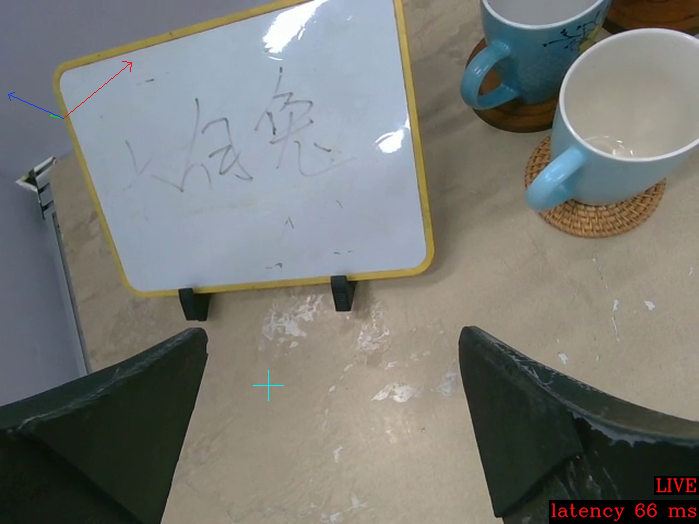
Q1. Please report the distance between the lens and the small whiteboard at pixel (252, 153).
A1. 13.2 inches

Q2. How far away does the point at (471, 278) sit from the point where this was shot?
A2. 13.8 inches

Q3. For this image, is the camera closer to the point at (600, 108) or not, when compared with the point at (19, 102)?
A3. yes

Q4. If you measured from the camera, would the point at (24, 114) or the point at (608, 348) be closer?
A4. the point at (608, 348)

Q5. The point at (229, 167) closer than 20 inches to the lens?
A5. yes

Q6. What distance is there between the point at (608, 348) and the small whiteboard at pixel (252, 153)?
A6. 12.1 inches

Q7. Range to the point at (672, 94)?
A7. 10.2 inches

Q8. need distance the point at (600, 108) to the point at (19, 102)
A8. 23.3 inches

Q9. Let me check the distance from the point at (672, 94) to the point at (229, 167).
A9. 12.2 inches

